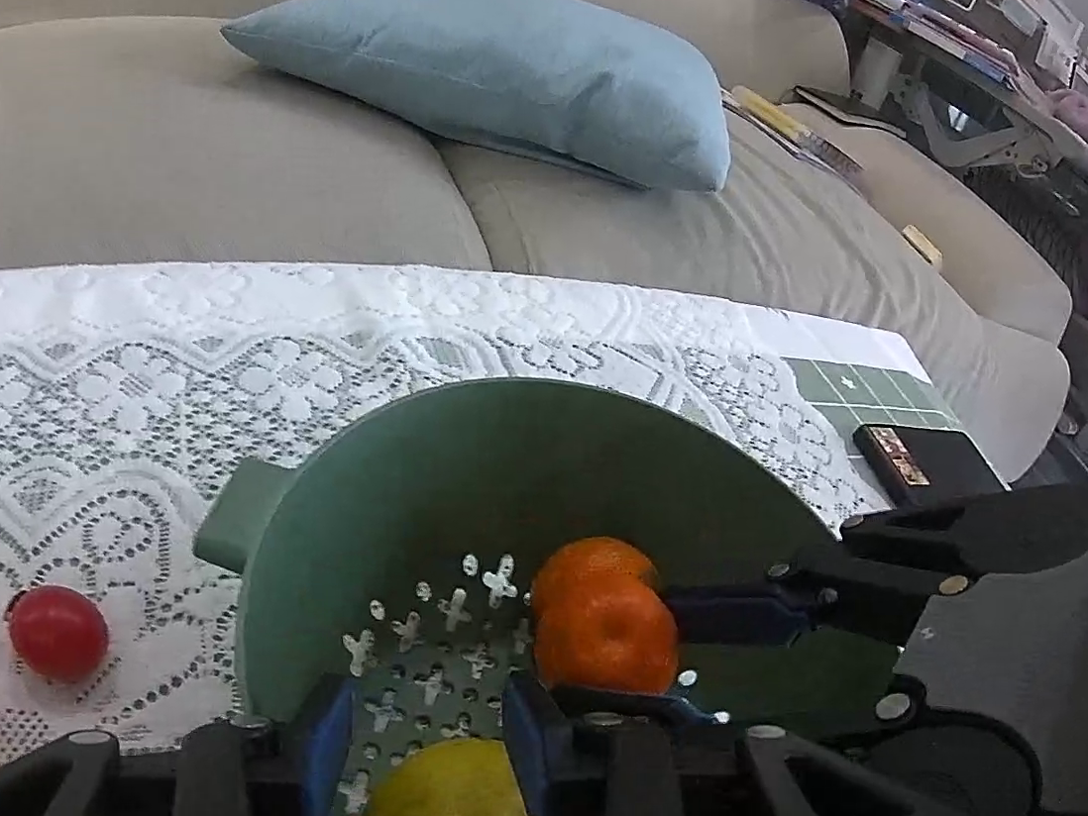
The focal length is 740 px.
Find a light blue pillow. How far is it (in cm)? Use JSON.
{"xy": [519, 68], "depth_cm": 52.6}
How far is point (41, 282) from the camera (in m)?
0.353
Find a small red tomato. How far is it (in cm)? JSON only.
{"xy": [57, 628], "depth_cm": 20.9}
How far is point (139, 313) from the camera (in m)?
0.350
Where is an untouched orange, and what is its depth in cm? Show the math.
Location: (597, 556)
Edge pixels: (532, 586), (644, 554)
Size in pixels = √((644 − 532)² + (586 − 554)²) = 116 px
Physical size ≈ 3.9 cm
Depth = focal length × physical size / size in pixels = 740 × 3.9 / 116 = 24.9 cm
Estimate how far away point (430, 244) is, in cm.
49.0
